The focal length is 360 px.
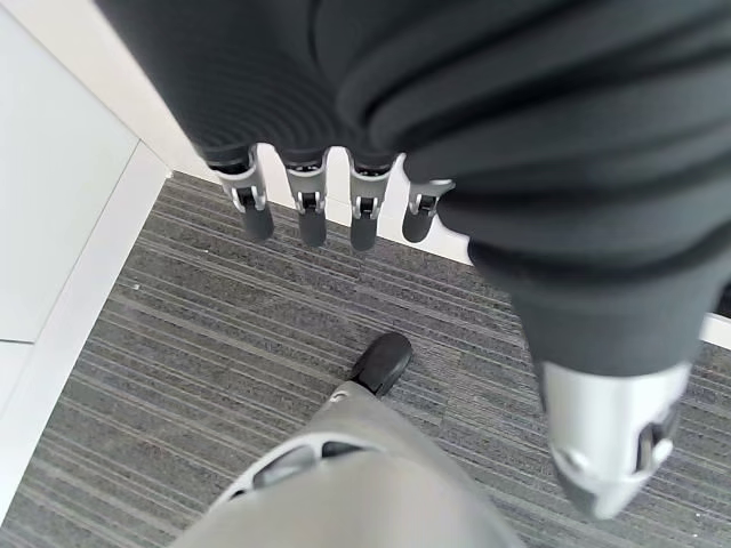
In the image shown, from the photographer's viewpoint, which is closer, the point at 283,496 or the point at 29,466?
the point at 283,496

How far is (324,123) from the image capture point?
3.04 inches

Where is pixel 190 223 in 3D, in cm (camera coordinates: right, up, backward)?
(-34.3, 13.6, -66.8)

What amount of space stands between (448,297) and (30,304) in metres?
0.643

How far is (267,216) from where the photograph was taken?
0.528ft

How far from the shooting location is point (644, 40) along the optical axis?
4.1 cm

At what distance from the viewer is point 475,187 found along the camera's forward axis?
67 mm

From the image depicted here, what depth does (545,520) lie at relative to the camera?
53.0 centimetres

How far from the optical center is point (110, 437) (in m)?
0.607

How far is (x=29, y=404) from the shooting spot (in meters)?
0.581

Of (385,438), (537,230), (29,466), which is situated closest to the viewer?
(537,230)

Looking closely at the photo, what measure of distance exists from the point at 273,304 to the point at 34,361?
1.246ft

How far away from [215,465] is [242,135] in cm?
63.4

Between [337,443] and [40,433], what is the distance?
73.3 centimetres

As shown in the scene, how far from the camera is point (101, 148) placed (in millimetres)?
549

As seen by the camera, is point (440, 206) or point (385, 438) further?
point (385, 438)

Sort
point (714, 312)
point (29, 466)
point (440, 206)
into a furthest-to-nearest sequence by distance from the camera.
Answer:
1. point (29, 466)
2. point (714, 312)
3. point (440, 206)

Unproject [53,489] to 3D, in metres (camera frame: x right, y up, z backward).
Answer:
(-0.544, -0.329, -0.599)

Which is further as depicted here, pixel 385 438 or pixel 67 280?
pixel 67 280

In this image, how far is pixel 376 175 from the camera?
4.79 inches

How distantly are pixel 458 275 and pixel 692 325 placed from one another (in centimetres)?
54.2

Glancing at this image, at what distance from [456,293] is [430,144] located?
0.550 metres

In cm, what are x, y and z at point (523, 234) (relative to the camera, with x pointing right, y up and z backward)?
(2.6, 1.1, -6.2)
